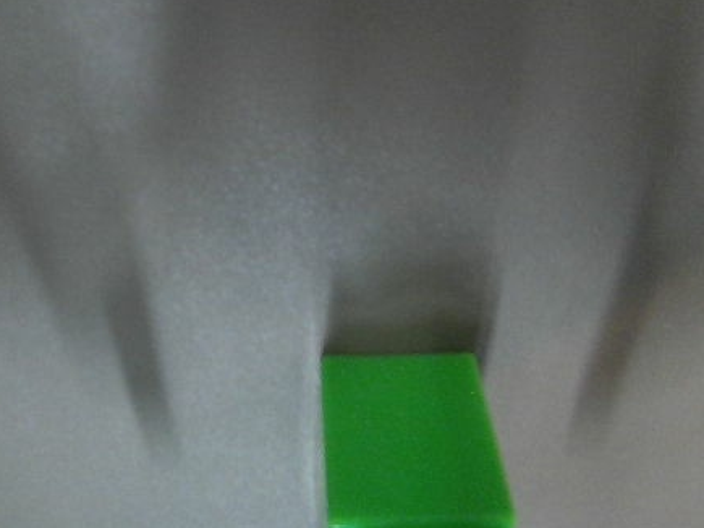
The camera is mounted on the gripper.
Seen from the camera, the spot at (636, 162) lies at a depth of 12.7 cm.
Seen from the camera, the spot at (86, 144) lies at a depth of 11.7 cm.
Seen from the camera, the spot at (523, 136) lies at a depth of 12.2 cm.
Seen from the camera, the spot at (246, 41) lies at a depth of 10.9 cm.
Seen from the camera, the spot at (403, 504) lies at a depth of 12.5 cm.
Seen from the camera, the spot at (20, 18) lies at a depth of 10.4 cm.
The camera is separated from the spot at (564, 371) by 15.9 cm.
